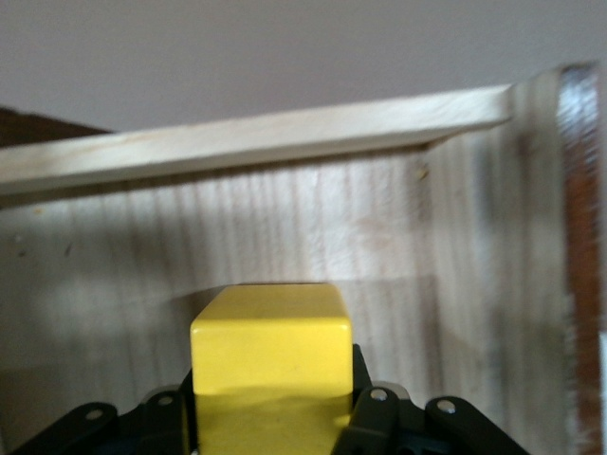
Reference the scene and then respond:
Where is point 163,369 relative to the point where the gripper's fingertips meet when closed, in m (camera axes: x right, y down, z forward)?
(-0.057, 0.007, 0.010)

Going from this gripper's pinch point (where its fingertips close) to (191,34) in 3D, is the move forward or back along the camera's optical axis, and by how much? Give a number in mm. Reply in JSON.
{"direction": "forward", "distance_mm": 100}

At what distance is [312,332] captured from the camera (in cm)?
12.1

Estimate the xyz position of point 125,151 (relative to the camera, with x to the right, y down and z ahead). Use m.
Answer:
(-0.049, -0.021, 0.100)

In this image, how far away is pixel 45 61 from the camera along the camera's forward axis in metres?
0.272

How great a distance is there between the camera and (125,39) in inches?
10.47

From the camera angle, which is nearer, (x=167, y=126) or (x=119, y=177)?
(x=119, y=177)

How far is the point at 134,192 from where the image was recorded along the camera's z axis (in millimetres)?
164

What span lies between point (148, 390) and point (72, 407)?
0.039 meters

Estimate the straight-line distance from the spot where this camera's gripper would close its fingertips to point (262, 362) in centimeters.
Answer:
4.6

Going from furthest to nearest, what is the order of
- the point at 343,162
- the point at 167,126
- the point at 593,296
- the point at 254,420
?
the point at 167,126
the point at 343,162
the point at 254,420
the point at 593,296

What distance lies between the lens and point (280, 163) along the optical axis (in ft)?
0.537

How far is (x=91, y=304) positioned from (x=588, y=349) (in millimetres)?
192

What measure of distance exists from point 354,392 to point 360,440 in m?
0.035

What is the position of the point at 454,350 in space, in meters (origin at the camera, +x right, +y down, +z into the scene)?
(0.066, 0.053, 0.161)

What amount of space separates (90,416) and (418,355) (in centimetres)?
13.5

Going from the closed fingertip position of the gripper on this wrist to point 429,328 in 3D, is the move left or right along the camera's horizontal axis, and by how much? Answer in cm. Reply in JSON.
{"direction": "right", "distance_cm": 6.9}

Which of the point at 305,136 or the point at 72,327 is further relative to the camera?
the point at 72,327

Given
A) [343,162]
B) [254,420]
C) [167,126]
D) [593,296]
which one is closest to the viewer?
[593,296]

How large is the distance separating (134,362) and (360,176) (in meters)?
0.138

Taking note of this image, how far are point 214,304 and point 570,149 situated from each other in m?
0.123

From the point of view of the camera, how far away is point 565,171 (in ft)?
0.310

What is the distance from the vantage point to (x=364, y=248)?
16.9cm

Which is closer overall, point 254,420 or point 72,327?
point 254,420

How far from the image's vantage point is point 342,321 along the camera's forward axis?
0.121 metres

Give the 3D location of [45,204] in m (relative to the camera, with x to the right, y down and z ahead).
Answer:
(-0.118, -0.011, 0.164)

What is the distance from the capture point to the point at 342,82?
26.1 cm
